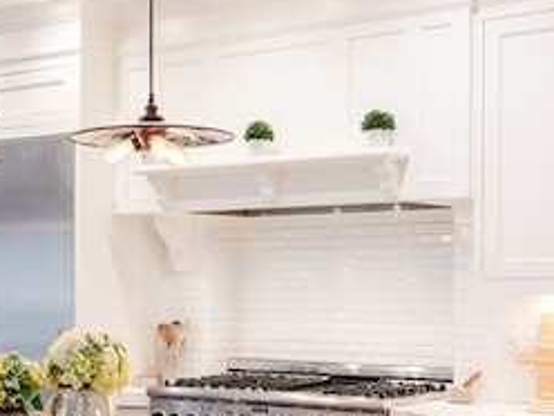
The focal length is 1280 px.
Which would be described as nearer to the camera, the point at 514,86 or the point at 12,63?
the point at 514,86

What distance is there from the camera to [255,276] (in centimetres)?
608

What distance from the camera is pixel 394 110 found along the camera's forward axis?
515 centimetres

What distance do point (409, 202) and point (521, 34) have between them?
30.3 inches

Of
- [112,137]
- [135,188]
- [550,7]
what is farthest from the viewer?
[135,188]

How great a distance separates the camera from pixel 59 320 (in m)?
5.65

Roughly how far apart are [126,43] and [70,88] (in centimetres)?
35

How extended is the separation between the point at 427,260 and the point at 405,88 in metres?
0.83

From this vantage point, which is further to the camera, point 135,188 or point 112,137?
point 135,188

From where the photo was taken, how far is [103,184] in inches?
228

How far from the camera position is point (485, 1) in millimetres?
4983

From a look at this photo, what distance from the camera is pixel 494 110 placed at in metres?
4.94

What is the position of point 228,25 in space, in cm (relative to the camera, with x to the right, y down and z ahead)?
(-21, -78, 557)

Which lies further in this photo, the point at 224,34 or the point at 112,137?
the point at 224,34

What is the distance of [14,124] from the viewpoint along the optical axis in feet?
19.4

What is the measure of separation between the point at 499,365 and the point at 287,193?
43.6 inches

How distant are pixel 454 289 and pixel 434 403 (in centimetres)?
59

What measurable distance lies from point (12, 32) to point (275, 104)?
4.57 feet

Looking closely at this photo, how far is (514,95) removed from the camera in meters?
4.91

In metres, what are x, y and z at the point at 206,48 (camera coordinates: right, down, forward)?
(-0.31, -0.69, 5.64)

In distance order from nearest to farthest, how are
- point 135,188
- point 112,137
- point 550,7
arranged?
point 112,137 → point 550,7 → point 135,188

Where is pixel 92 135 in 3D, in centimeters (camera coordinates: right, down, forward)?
(-52, -21, 360)

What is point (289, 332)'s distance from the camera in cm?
593
